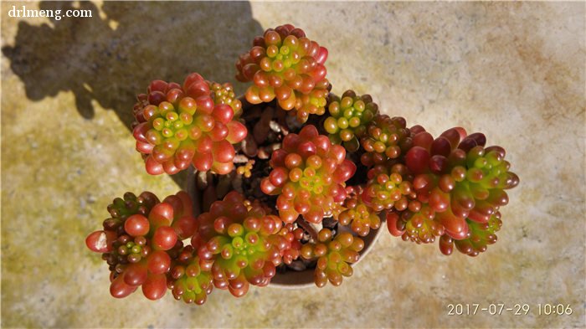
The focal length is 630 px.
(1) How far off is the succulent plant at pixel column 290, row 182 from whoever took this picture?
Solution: I'd estimate 12.1 inches.
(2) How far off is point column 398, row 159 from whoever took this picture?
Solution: I'd estimate 12.7 inches.
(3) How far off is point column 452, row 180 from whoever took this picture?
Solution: I'd estimate 11.5 inches.
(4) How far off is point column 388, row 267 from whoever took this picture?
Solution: I'd estimate 18.0 inches.
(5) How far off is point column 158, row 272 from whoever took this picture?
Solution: I'd estimate 12.0 inches.
